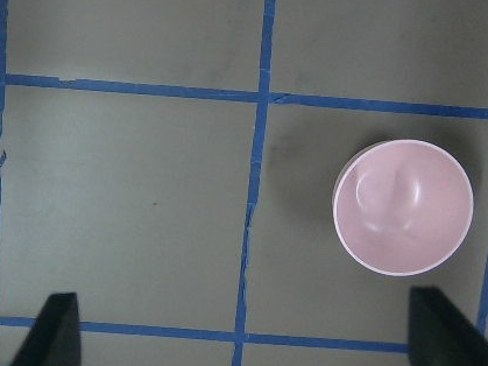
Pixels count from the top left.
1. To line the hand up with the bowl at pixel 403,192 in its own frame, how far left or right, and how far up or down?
Right 17.7cm, down 5.9cm.
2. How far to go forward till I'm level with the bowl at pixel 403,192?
Approximately 34.7cm.
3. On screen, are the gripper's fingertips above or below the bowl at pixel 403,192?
Below.
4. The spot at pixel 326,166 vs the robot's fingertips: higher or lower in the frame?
Higher.
